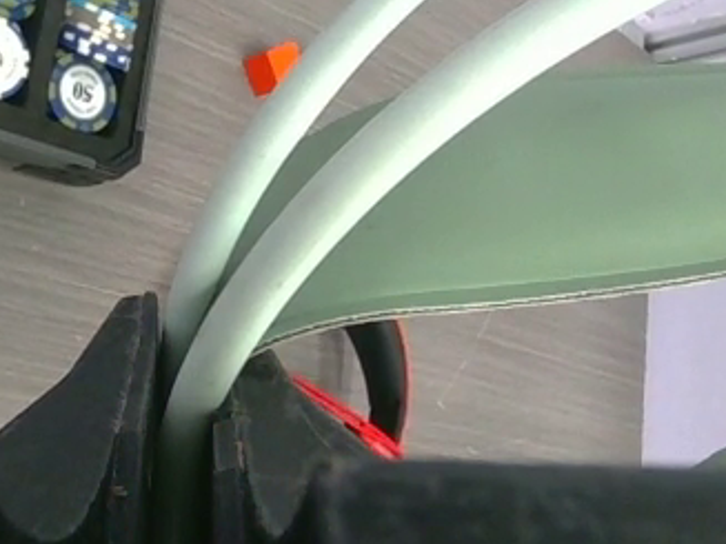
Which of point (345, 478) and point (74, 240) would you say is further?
point (74, 240)

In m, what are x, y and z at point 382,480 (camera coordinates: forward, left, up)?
(0.037, -0.001, -0.008)

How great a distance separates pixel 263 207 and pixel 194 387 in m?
0.022

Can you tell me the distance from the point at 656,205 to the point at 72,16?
385mm

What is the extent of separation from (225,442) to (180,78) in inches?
19.33

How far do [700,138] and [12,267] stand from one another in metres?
0.411

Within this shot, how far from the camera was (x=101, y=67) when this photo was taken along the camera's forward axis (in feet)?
1.514

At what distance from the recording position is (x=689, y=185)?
0.120 m

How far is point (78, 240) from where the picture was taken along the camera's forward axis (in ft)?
1.639

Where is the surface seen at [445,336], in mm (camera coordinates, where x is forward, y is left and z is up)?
(723, -57, -46)

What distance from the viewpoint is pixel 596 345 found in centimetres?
87.6

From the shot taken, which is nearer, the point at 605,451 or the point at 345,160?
the point at 345,160

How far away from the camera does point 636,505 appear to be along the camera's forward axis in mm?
37

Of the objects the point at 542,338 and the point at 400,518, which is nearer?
the point at 400,518

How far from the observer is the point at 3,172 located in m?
0.469

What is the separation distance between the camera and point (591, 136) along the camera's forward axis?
0.123 metres

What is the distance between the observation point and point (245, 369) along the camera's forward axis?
4.41 inches
